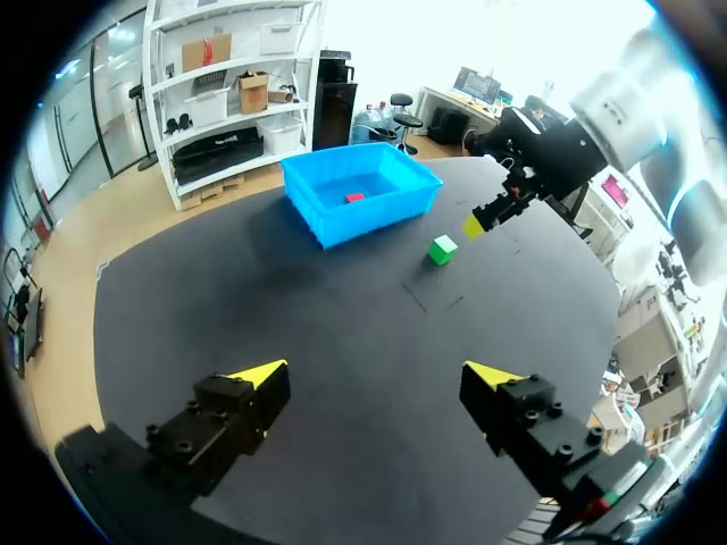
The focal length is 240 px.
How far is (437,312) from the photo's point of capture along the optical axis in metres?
0.305

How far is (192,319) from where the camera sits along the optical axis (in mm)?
235

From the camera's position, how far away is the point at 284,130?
4.610 feet

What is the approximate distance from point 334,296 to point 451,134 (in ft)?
9.638

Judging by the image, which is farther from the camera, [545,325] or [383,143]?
[383,143]

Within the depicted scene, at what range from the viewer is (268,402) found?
0.266 feet

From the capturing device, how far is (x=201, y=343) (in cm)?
22.2

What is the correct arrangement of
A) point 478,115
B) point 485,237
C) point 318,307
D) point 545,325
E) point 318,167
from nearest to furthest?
point 318,307
point 545,325
point 318,167
point 485,237
point 478,115

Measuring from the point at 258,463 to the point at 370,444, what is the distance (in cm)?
11.9

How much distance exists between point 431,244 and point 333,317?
0.182 meters

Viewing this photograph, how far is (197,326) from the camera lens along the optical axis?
0.762 ft

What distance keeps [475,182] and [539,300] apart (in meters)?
0.365

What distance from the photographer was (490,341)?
29.2 cm

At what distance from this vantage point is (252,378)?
0.080 metres

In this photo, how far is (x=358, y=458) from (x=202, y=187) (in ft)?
6.181

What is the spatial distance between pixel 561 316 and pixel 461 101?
2.500 m

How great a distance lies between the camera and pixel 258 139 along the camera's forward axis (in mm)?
1406

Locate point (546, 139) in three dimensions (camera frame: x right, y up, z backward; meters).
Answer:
(0.168, 0.135, -0.157)

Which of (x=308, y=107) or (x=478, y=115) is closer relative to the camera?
(x=308, y=107)

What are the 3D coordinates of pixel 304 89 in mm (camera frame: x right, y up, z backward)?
(-519, 1416, -1321)

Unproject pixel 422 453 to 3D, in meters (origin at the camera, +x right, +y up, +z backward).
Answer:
(0.050, -0.185, -0.198)

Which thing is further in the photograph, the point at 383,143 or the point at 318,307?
the point at 383,143

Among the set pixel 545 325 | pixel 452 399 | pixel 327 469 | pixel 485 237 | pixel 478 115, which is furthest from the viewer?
pixel 478 115
